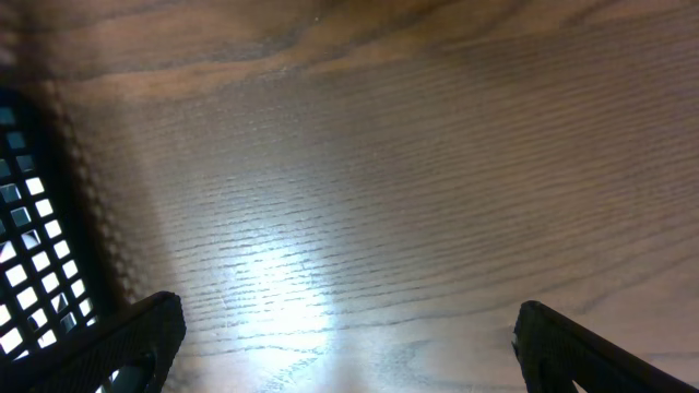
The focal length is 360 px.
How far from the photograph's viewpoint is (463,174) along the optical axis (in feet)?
0.685

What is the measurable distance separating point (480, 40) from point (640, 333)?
0.726 feet

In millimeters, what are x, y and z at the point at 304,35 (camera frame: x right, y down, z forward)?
(-23, -86, 189)

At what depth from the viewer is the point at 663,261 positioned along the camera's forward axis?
0.222 m

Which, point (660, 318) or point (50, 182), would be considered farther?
point (660, 318)

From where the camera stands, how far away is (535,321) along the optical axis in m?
0.085

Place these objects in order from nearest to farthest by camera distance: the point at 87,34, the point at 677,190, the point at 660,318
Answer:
1. the point at 87,34
2. the point at 677,190
3. the point at 660,318

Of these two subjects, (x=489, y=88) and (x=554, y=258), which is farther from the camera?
(x=554, y=258)

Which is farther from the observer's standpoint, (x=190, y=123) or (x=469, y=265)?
(x=469, y=265)

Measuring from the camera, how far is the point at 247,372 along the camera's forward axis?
0.245m

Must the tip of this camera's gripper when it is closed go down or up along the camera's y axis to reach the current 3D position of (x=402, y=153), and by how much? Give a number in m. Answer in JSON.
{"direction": "up", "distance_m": 0.059}

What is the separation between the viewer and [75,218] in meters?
0.210

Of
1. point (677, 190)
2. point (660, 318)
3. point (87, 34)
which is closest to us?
point (87, 34)

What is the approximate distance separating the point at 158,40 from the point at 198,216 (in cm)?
10.1

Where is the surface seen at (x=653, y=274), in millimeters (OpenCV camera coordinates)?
(197, 51, 225)

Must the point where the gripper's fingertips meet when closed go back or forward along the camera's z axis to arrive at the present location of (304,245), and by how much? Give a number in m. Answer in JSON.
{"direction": "forward", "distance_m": 0.126}

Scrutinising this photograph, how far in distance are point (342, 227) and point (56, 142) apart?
0.574ft

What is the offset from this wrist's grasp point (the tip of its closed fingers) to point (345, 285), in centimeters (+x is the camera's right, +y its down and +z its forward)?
(0.0, 2.3, 13.3)

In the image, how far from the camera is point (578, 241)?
219 millimetres

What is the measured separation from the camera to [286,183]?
21.1 centimetres

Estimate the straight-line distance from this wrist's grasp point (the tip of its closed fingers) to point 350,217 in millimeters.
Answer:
123

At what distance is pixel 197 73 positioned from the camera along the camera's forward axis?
0.195 metres

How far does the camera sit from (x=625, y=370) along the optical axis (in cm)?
6.1

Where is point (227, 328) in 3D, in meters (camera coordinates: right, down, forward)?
(-0.079, 0.089, 0.236)

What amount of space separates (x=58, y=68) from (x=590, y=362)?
0.263 metres

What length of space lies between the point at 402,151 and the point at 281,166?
71 millimetres

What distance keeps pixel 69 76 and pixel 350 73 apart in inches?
6.15
